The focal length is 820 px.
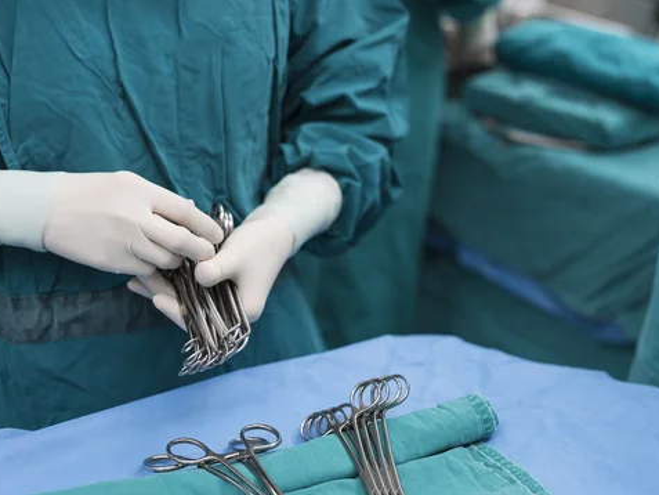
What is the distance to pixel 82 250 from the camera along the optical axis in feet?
2.62

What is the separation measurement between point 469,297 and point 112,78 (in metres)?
1.29

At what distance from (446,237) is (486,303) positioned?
0.60ft

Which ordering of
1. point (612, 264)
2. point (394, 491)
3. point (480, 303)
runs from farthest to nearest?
1. point (480, 303)
2. point (612, 264)
3. point (394, 491)

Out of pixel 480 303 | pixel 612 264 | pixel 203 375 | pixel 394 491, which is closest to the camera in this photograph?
pixel 394 491

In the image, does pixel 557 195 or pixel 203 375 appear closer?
pixel 203 375

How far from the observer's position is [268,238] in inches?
34.8

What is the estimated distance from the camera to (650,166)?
1608 mm

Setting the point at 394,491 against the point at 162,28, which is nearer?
the point at 394,491

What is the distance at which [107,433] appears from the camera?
75 centimetres

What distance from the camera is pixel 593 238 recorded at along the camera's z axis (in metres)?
1.60

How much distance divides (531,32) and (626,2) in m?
1.09

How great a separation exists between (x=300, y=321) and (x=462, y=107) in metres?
1.00

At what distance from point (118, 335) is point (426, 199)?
95 cm

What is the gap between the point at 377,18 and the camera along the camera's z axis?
1.05m

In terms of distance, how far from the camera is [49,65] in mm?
791

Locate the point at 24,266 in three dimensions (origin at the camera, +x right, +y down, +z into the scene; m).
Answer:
(-0.32, 0.02, 0.86)

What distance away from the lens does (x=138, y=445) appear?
736mm

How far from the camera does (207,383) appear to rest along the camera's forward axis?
0.83 m

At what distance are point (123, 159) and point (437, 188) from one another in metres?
1.15

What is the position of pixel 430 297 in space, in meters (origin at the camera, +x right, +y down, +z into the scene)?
(0.25, 0.13, 2.06)

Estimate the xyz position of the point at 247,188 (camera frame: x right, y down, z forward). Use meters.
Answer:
(-0.10, -0.07, 0.96)

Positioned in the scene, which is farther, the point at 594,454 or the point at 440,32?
the point at 440,32
